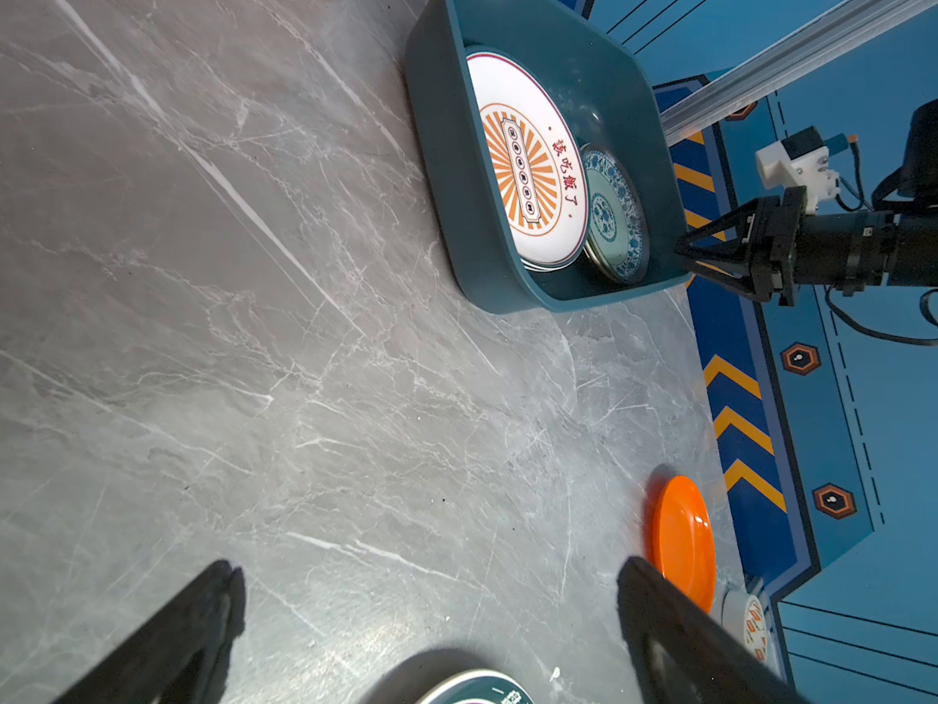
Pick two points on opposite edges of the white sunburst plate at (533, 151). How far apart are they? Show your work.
Physical span ~ 17.7 cm
Edge pixels: (509, 58), (563, 266)
Span in pixels = sqrt((563 - 509)**2 + (266 - 58)**2) = 215 px
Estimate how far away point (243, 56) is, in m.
0.239
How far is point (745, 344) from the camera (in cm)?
66.3
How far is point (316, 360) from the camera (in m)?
0.237
